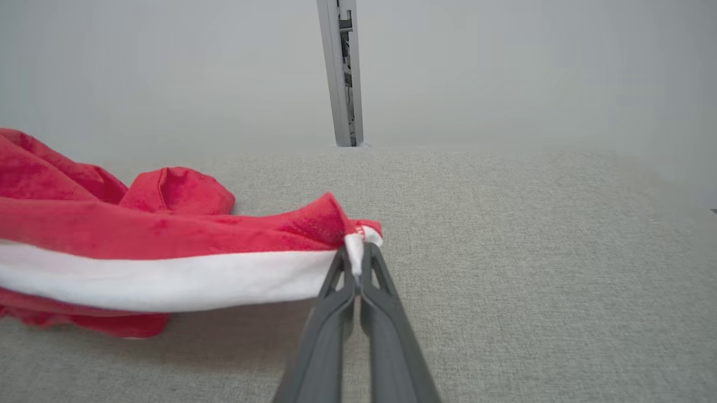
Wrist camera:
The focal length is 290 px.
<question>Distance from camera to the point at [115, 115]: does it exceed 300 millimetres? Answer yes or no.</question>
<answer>Yes</answer>
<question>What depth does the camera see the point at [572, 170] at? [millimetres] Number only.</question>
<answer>321</answer>
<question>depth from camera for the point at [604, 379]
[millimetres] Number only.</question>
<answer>144</answer>
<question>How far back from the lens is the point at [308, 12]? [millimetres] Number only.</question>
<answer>539</answer>
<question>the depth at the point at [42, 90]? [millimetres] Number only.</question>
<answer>664</answer>
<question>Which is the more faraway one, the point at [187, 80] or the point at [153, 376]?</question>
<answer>point at [187, 80]</answer>
